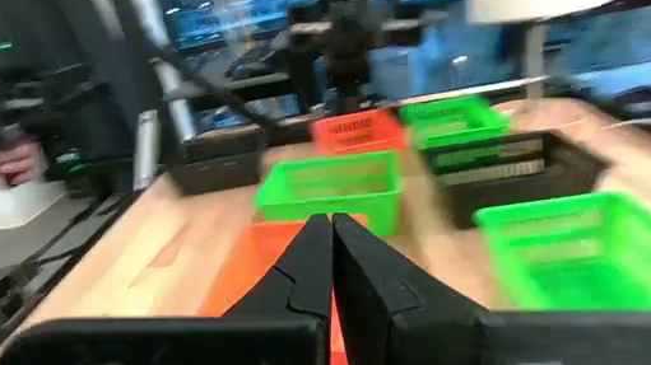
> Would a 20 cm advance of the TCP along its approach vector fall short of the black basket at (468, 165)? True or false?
True
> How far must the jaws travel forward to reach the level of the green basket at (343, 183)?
Around 37.1 cm
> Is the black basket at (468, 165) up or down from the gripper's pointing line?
Down
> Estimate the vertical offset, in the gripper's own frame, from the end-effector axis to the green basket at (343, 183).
Down: 15.2 cm
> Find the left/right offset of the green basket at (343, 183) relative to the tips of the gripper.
Right: 4.9 cm
